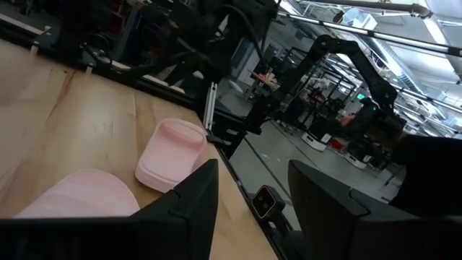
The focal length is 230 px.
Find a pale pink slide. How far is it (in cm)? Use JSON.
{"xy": [177, 143], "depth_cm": 47.1}
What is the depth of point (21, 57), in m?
0.484
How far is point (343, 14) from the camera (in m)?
4.434
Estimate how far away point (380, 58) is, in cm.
444.3
